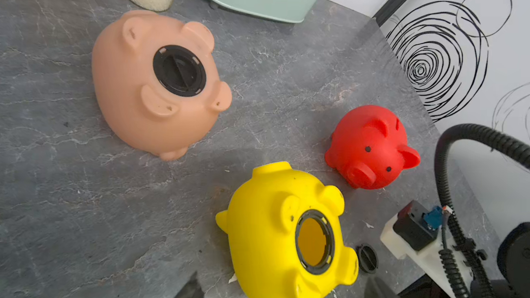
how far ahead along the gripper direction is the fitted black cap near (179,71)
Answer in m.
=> 0.161 m
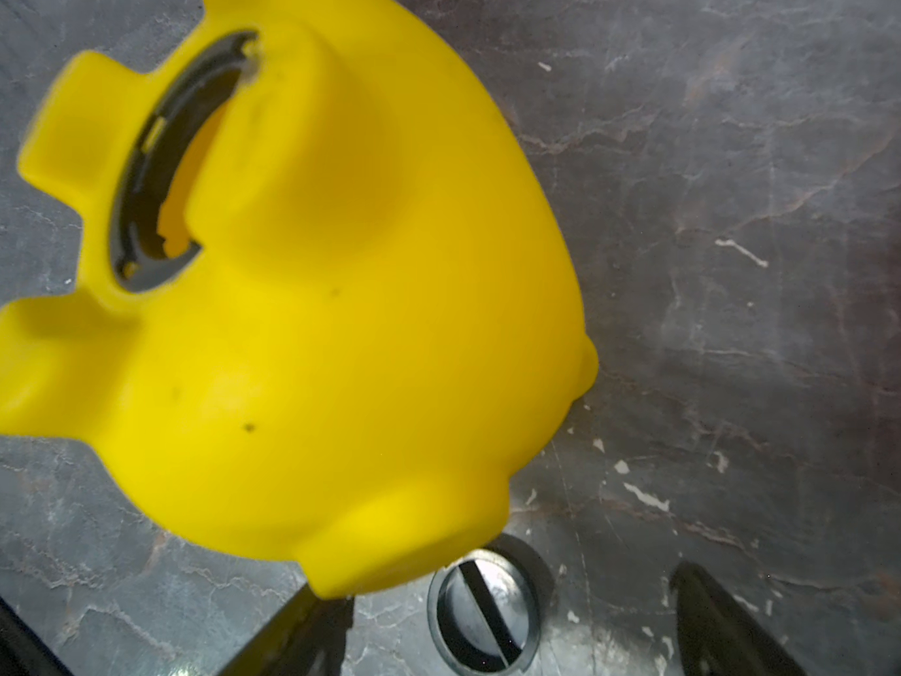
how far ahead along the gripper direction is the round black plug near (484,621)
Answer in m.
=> 0.026 m
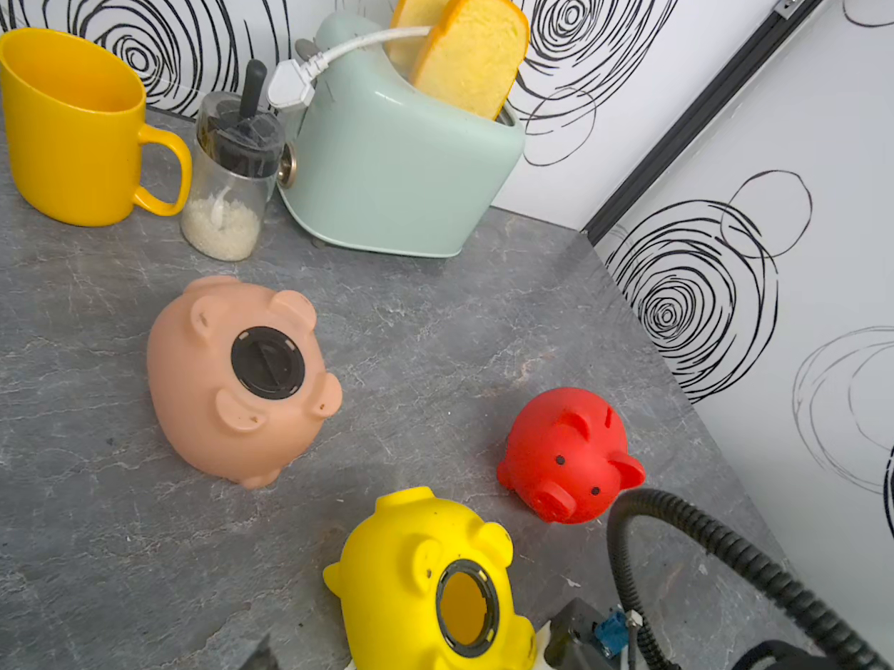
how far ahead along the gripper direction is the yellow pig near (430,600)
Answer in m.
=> 0.116 m
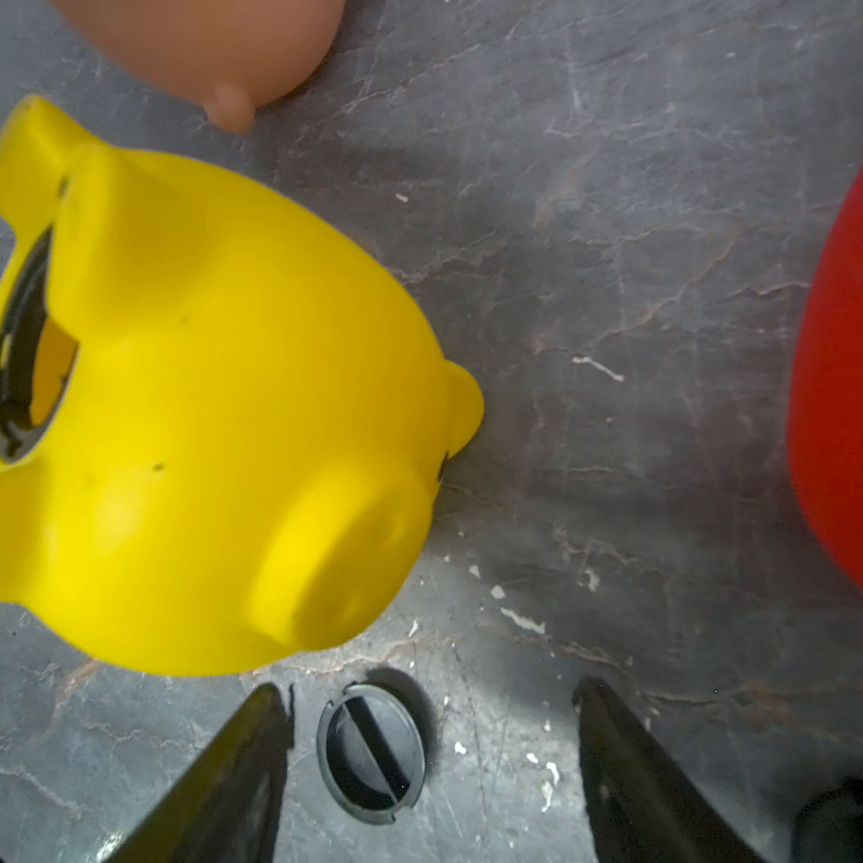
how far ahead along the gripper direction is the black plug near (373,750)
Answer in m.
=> 0.033 m
